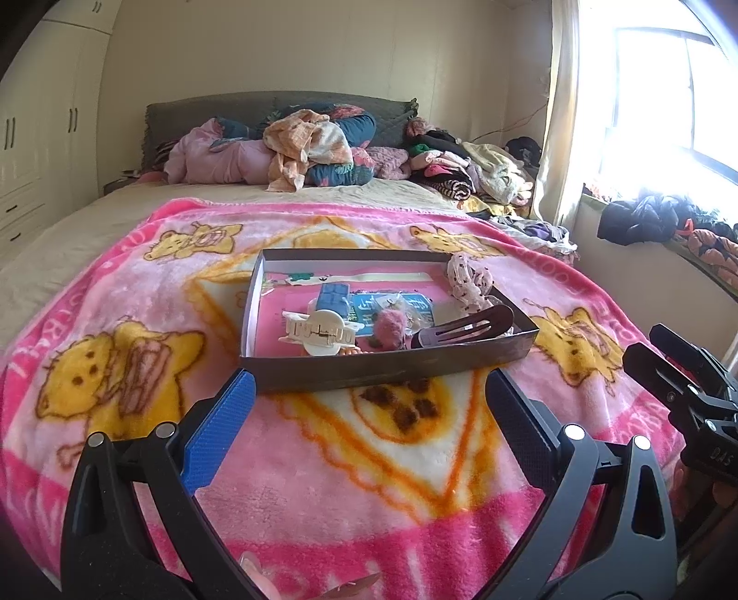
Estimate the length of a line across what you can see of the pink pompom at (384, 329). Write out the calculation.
Actual size ≈ 3.0 cm
Edges: (373, 329), (405, 329)
Size in the image = 405 - 373 = 32 px
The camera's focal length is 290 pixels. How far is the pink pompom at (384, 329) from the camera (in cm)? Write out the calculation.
Depth = focal length × actual size / size in the image = 290 × 3.0 / 32 = 27.2 cm
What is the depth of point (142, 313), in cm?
27.2
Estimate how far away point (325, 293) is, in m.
0.28
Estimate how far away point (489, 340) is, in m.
0.24
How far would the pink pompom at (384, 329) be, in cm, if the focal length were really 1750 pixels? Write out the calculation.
Depth = focal length × actual size / size in the image = 1750 × 3.0 / 32 = 164.1 cm
